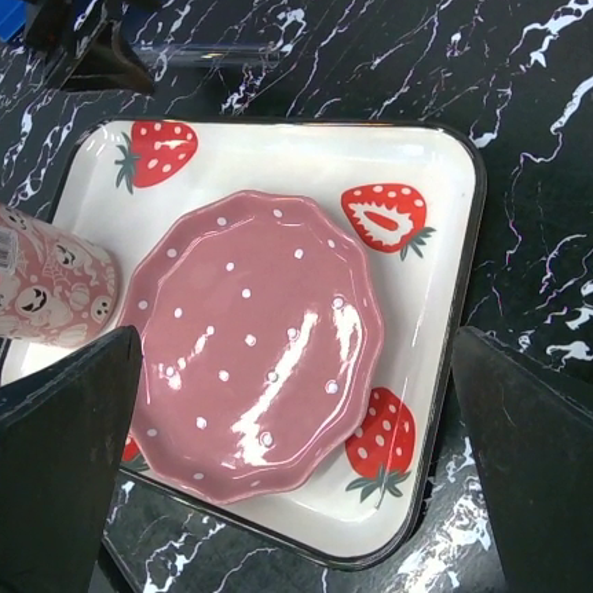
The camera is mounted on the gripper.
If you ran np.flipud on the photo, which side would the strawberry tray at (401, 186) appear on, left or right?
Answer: Right.
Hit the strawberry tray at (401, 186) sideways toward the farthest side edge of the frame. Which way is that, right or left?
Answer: Left.
